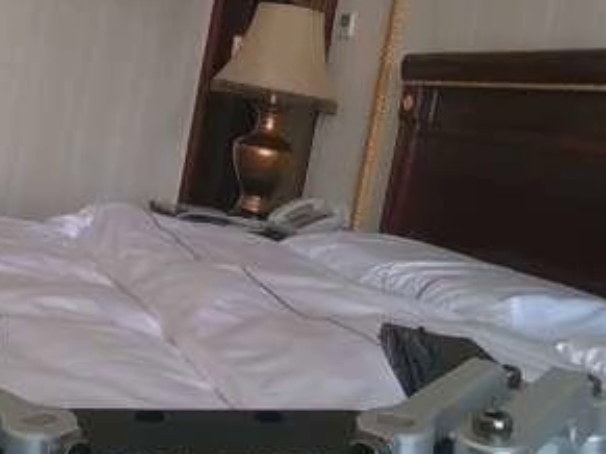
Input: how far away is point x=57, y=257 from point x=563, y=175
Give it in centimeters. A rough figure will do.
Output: I get 115 centimeters.
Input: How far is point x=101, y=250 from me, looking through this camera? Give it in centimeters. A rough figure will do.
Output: Looks like 152 centimeters.
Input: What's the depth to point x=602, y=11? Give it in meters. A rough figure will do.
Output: Close to 1.95 meters.
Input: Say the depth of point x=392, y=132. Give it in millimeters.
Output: Roughly 2597 millimeters.
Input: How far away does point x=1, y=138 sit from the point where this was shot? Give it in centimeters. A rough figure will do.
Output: Estimated at 362 centimeters.
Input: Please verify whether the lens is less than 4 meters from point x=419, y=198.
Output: Yes
